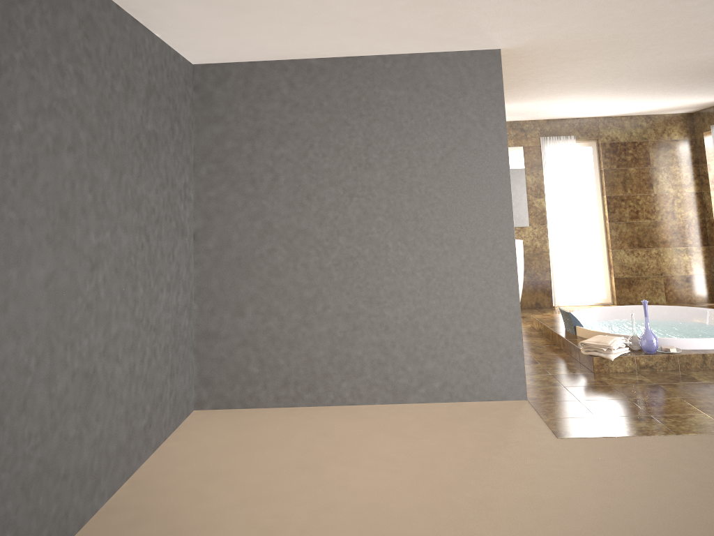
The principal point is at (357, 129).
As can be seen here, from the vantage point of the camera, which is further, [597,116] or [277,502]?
[597,116]

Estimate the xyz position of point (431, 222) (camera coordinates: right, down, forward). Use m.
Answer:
(0.54, 0.68, 4.36)

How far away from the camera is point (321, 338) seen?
14.0ft

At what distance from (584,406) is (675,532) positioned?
1588mm

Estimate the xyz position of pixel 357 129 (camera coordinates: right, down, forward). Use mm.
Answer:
(3, 1, 4477)

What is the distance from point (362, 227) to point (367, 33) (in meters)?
1.40

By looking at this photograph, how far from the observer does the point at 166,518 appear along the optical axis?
107 inches

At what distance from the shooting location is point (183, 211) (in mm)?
4205

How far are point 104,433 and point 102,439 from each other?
0.10ft

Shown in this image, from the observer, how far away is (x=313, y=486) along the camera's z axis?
298cm

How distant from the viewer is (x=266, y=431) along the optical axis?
3762 millimetres

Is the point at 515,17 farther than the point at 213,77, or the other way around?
the point at 213,77

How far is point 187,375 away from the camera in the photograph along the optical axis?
163 inches

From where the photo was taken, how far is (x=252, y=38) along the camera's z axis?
13.1ft

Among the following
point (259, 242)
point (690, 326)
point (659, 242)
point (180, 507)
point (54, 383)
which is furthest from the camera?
point (659, 242)

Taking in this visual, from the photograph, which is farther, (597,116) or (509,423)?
(597,116)

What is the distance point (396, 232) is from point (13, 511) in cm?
273

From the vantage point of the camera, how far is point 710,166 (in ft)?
25.9

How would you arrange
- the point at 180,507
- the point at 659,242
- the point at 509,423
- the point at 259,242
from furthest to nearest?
the point at 659,242, the point at 259,242, the point at 509,423, the point at 180,507

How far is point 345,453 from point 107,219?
184 cm

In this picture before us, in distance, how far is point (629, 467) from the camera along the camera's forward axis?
3.03m

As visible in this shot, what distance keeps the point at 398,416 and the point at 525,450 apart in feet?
3.03

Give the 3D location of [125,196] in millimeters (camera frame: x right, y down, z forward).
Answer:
(-1256, 364, 3264)
